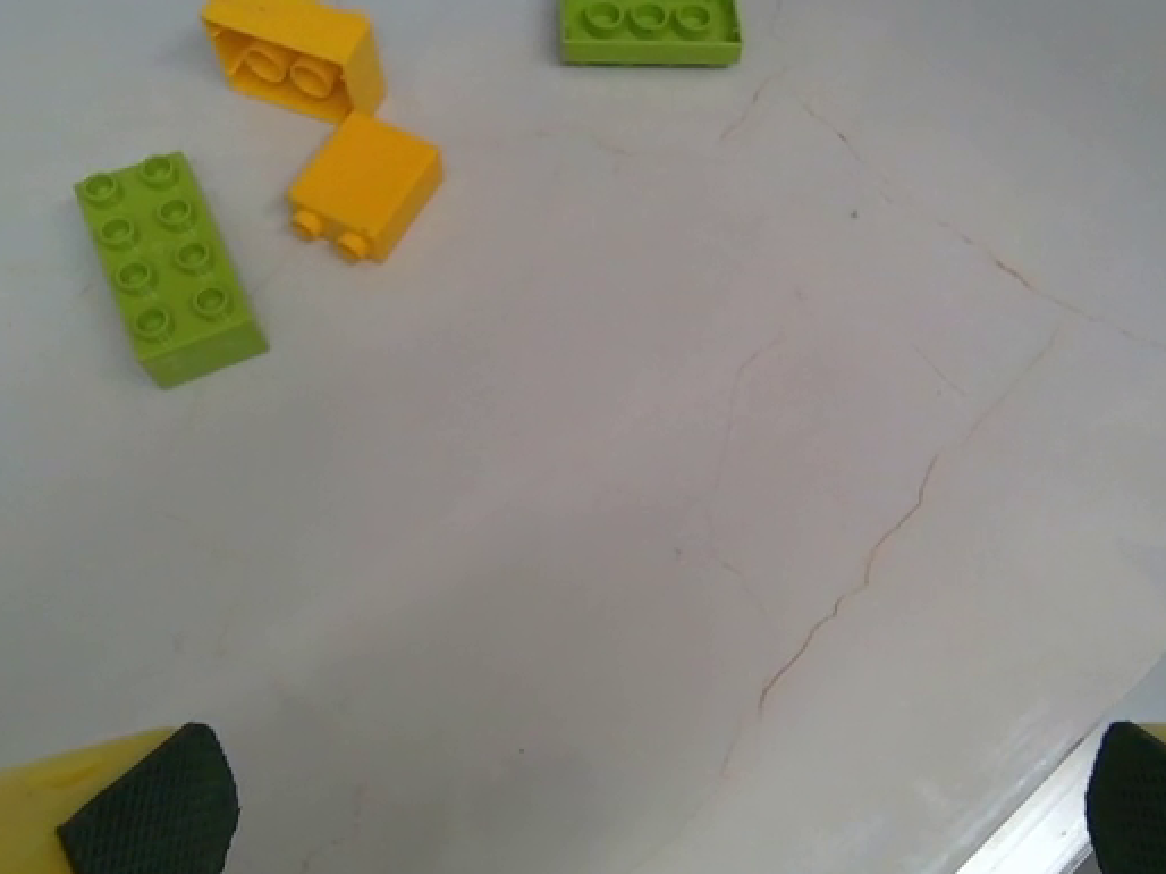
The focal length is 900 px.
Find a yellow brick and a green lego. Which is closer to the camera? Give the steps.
Yellow brick: pixel (296, 53), depth ≈ 27.8 cm
Green lego: pixel (180, 298), depth ≈ 24.5 cm
Comparison: 24.5 < 27.8
Closer to the camera: green lego
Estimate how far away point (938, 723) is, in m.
0.244
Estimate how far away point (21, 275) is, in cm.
26.2
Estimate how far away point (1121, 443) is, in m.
0.284
